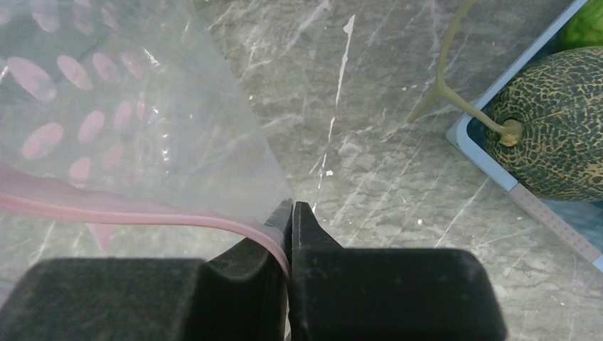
Next, the distance between the blue basket at <469, 147> and the melon at <555, 128>. I need it in inches. Answer in JSON.
Answer: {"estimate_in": 2.2}
what is distance of the blue basket at <469, 147> to the camera
I need it in inches. Answer in JSON.
Answer: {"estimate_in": 9.6}
From the camera, how far is the melon at <555, 128>? I need it in inches. Answer in JSON.
Answer: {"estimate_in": 8.2}
Need depth of the bench at <370, 141> from the camera. I need it in inches. Answer in JSON.
Answer: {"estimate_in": 13.4}
What depth does the camera see the point at <584, 173> at? I need it in inches. Answer in JSON.
Answer: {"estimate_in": 8.2}
distance from camera to the point at <289, 37>? I need it in inches. Answer in JSON.
Answer: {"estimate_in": 13.9}
What distance separates the point at <449, 231> from the camera? I need it in inches. Answer in JSON.
Answer: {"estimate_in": 13.0}
Depth ordering question: the point at <115, 241> in front of the point at <173, 177> relative to the camera? Answer in JSON.
Answer: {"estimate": false}
